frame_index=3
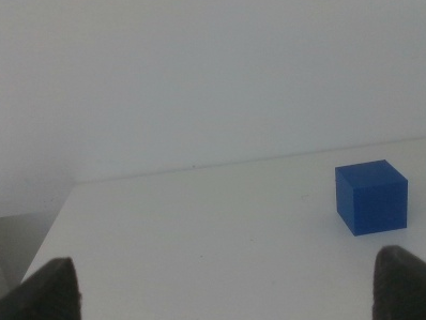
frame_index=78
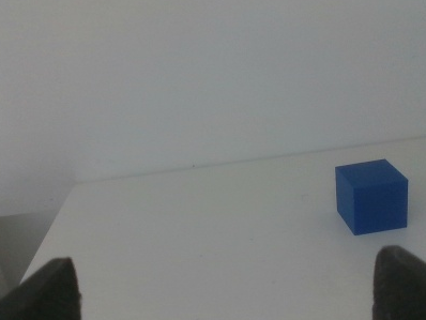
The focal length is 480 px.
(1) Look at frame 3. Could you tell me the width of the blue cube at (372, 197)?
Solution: 66 mm
